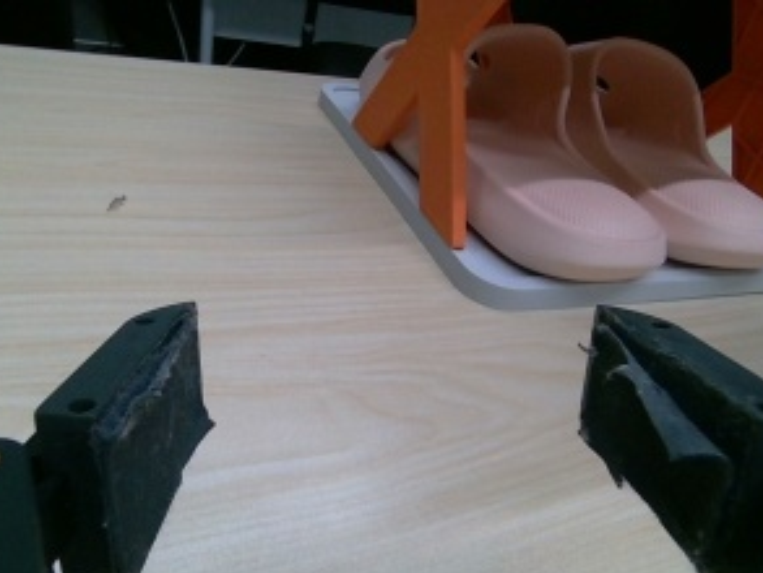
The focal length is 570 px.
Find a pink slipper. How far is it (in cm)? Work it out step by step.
Pixel: (636, 105)
Opposite edges: (590, 44), (735, 267)
Span in pixels = √((735 − 590)² + (267 − 44)²) = 266 px
Actual span ≈ 15.1 cm
Depth = focal length × actual span ÷ span in pixels = 570 × 15.1 ÷ 266 = 32.4 cm
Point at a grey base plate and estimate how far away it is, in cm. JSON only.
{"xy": [485, 277], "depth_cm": 25.2}
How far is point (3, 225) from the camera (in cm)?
23.3
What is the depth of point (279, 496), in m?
0.160
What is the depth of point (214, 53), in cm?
189.0
